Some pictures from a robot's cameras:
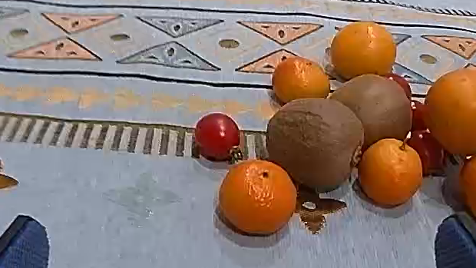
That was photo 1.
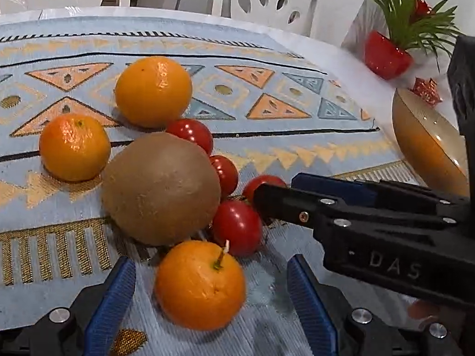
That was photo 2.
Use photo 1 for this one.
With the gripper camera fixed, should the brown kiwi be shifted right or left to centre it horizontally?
left
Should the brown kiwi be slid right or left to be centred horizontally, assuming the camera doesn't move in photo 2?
right
